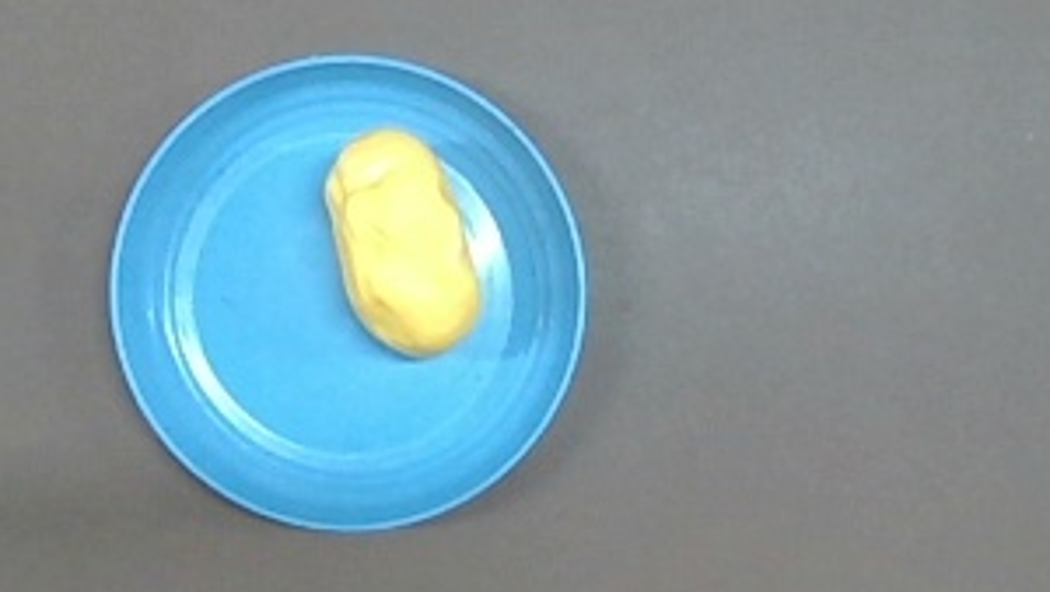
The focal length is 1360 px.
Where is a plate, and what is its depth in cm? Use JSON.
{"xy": [260, 380], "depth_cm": 57.8}
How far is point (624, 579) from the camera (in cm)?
60.0
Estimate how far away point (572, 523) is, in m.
0.597
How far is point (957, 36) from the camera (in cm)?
59.0
